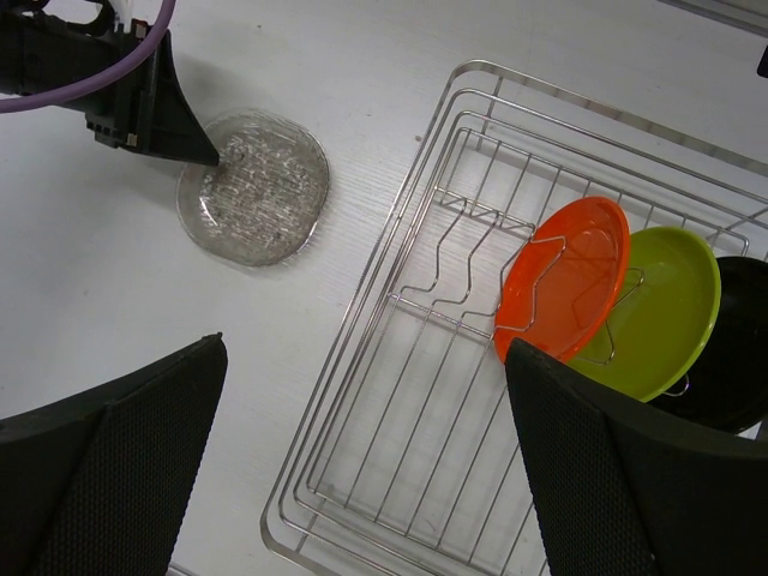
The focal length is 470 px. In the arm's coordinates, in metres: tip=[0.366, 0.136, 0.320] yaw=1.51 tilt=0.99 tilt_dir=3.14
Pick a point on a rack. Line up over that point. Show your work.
Rack: at (408, 360)
Going straight down, the gripper lands at: (405, 344)
Error right in the image ≈ 0.003 m
Error up in the image ≈ -0.015 m
Image right, in the arm's axes = (cos(yaw), sin(yaw)) = (cos(1.51), sin(1.51)) = (0.061, 0.998)
Image up, in the arm's axes = (-sin(yaw), cos(yaw)) = (-0.998, 0.061)
Move = error right × image right + error up × image up = 0.003 × (0.061, 0.998) + (-0.015) × (-0.998, 0.061) = (0.015, 0.002) m
New position = tip + move = (0.366, 0.136) + (0.015, 0.002) = (0.381, 0.138) m
Distance to move = √(0.015² + 0.002²) = 0.015 m
Lined up already (within 0.02 m)? 0.015 < 0.02, so yes
